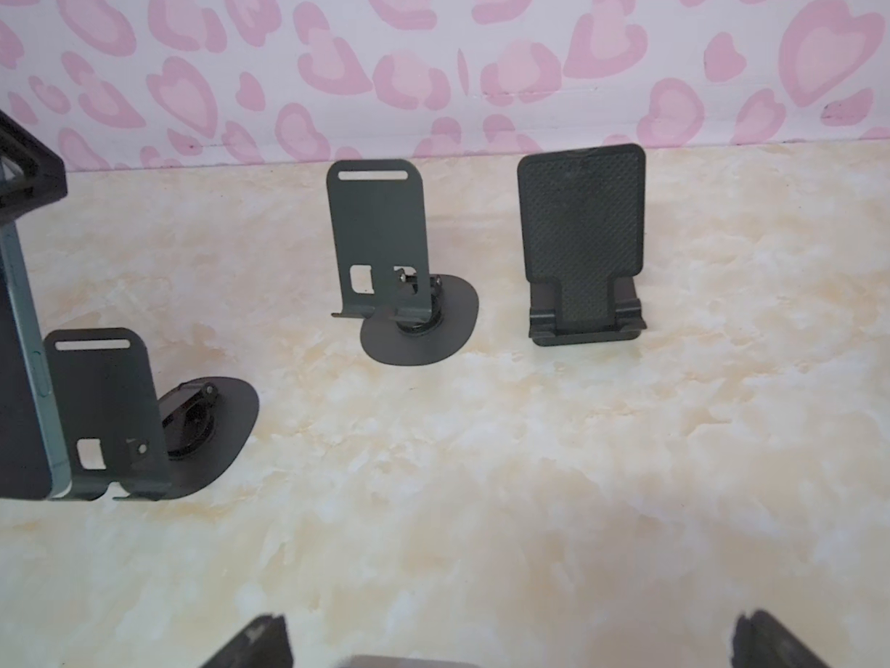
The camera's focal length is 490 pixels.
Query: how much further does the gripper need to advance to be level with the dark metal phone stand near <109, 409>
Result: The dark metal phone stand near <109, 409> is 148 millimetres ahead.
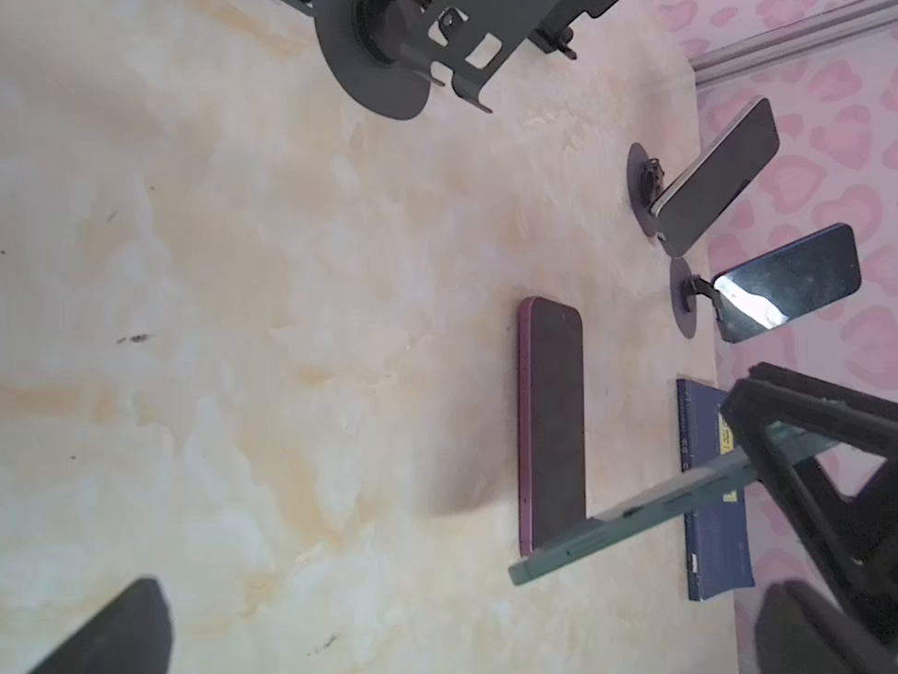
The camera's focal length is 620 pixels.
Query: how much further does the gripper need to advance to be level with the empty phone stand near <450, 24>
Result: The empty phone stand near <450, 24> is 204 millimetres ahead.
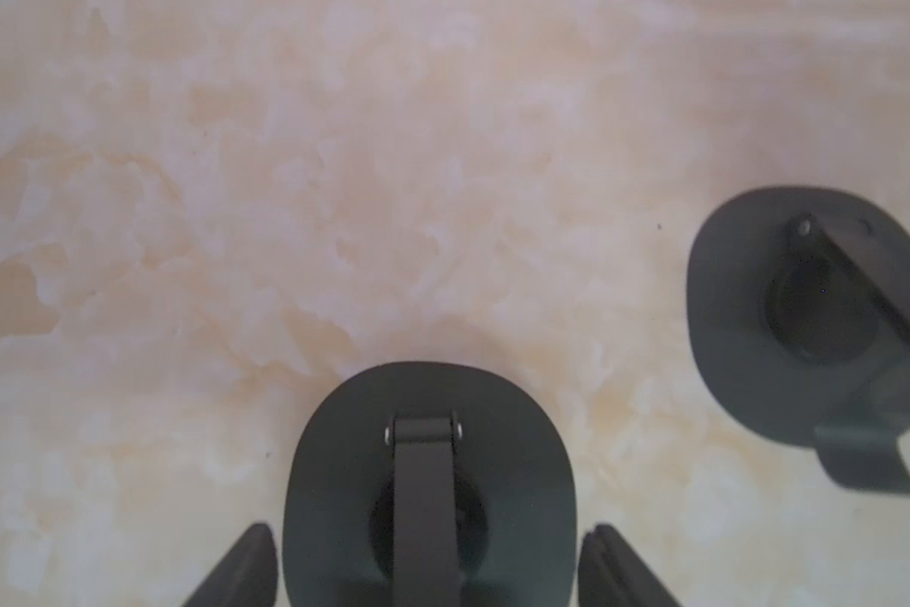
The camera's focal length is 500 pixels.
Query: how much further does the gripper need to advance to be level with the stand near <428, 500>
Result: The stand near <428, 500> is 23 millimetres ahead.
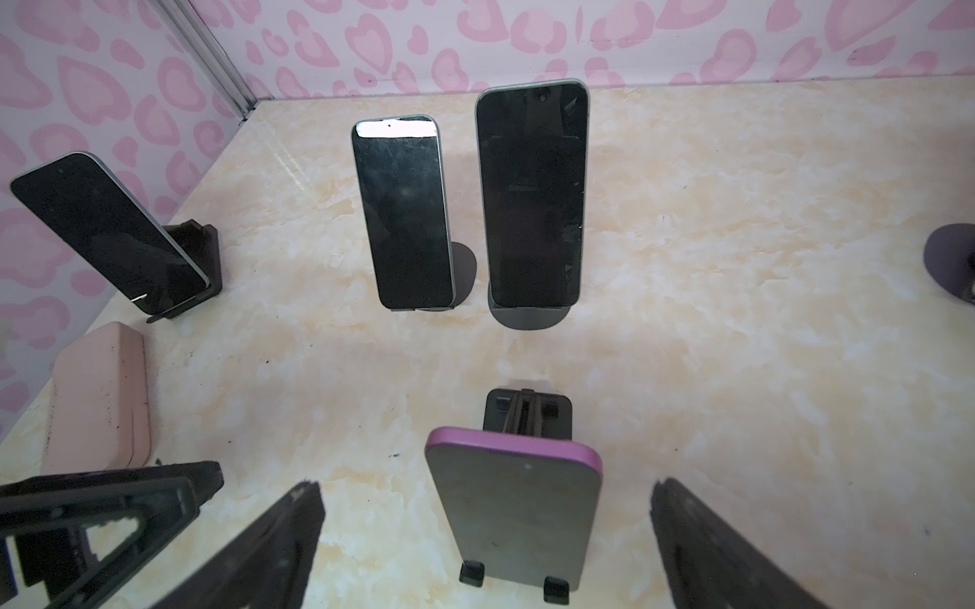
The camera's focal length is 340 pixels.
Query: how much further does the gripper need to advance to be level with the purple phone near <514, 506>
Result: The purple phone near <514, 506> is 38 millimetres ahead.
